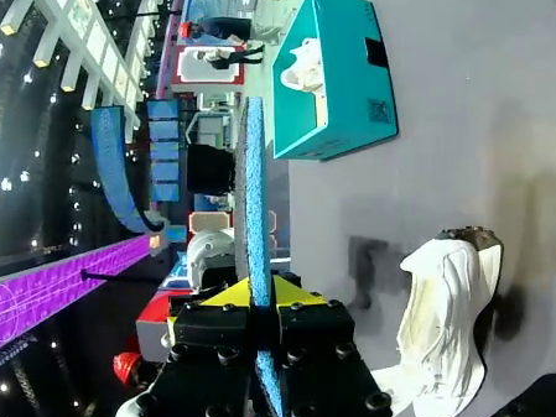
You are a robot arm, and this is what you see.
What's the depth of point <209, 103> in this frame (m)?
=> 7.242
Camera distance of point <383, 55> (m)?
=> 0.399
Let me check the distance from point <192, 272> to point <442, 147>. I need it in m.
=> 0.394
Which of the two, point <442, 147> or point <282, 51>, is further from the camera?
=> point <282, 51>
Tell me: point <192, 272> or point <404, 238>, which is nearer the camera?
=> point <192, 272>
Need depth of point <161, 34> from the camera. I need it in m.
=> 6.325
